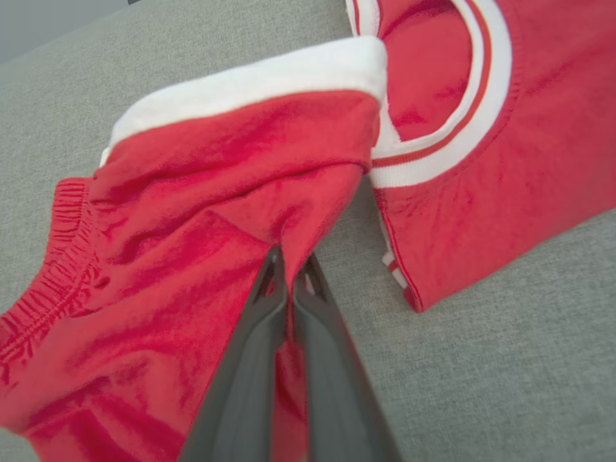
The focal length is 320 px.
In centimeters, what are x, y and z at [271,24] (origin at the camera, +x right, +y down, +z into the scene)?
(-2.6, -15.1, 22.7)

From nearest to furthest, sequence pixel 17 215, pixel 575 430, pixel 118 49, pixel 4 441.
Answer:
pixel 575 430 → pixel 4 441 → pixel 17 215 → pixel 118 49

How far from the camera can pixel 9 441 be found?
15.2 centimetres

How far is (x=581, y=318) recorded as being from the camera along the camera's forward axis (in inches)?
5.56

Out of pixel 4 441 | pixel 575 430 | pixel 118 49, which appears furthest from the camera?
pixel 118 49

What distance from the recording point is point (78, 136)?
0.214 metres

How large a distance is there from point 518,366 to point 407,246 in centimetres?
6.6

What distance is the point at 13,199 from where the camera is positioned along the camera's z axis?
20.4cm

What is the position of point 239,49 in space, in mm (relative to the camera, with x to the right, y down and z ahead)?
(-49, -130, 222)

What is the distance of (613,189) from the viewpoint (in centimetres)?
14.5

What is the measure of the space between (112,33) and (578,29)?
0.331 m

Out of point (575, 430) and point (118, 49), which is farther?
point (118, 49)

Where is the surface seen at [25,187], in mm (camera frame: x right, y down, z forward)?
(-203, -31, 206)

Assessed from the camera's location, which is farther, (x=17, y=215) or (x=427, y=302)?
(x=17, y=215)

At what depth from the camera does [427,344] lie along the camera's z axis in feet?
0.480

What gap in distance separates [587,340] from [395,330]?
77 millimetres

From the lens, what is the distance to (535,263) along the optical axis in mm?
151

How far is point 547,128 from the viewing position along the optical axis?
154 mm

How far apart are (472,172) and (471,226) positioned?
0.084 feet

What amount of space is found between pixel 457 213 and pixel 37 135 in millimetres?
295

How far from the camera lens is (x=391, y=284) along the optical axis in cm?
15.7

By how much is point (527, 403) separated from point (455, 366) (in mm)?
29

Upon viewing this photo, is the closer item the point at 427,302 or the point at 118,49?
the point at 427,302
